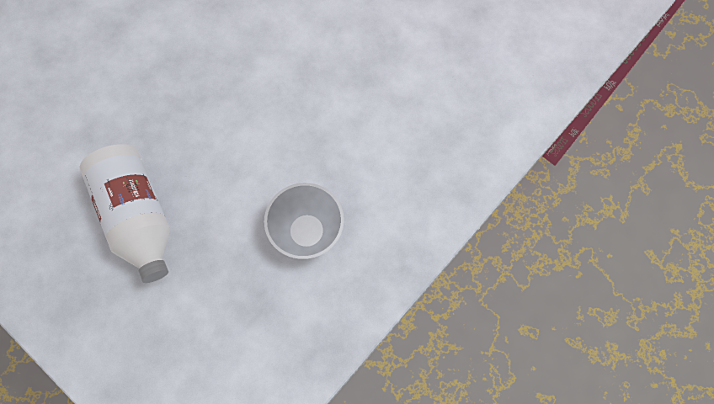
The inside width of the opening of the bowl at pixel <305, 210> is 8.4 cm.
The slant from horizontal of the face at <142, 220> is 27 deg.
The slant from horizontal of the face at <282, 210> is 62 deg.
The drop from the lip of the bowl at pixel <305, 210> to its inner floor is 4.3 cm.
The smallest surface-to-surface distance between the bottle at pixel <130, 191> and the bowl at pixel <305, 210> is 11.1 cm.
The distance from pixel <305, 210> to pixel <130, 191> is 20.0 cm.
